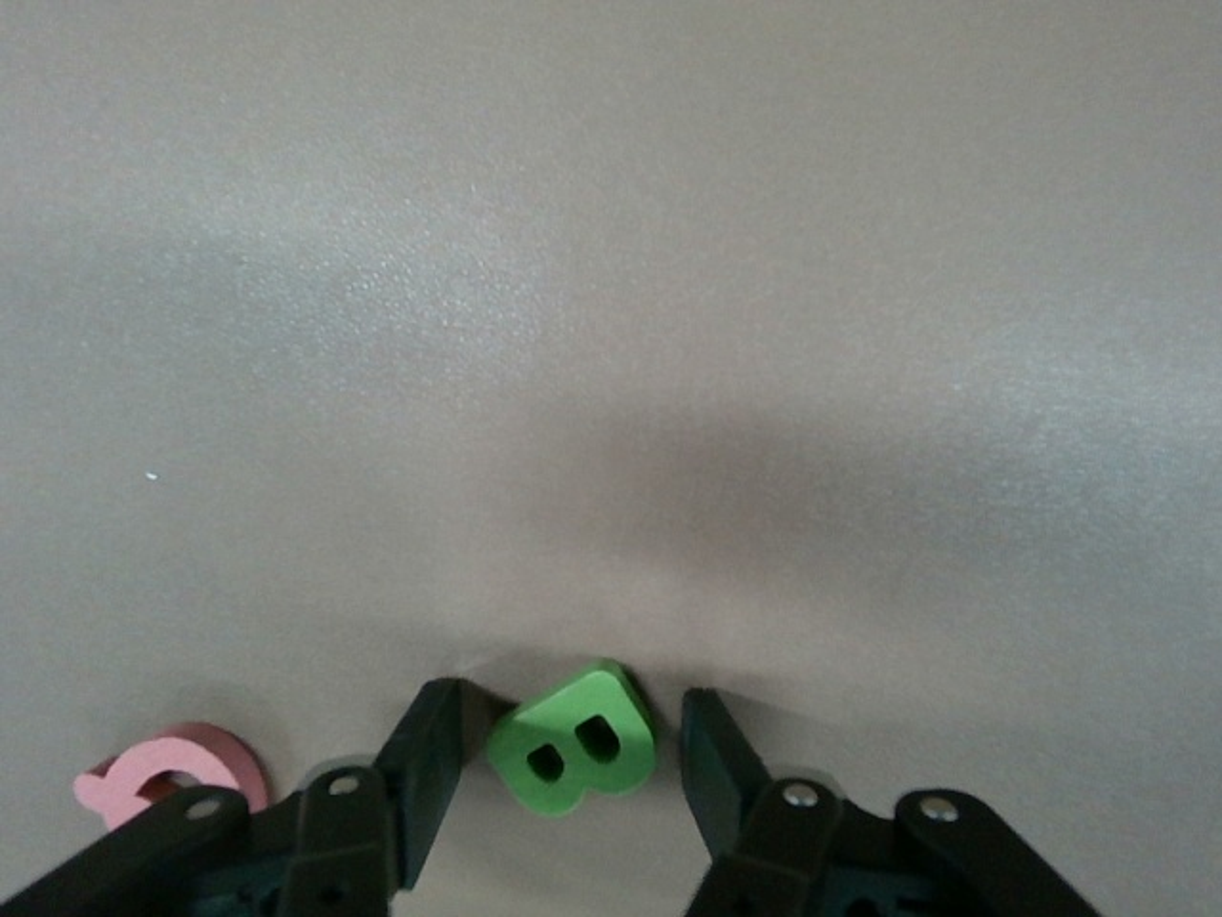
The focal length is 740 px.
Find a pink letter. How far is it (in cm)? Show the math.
Pixel: (172, 772)
Endpoints: (72, 785), (260, 762)
Apparent size = √((260 - 72)² + (785 - 762)²) = 189 px
Real size ≈ 3.9 cm
Depth = focal length × real size / apparent size = 740 × 3.9 / 189 = 15.3 cm
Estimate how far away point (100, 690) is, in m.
0.16
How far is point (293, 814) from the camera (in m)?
0.12
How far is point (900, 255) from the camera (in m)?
0.14
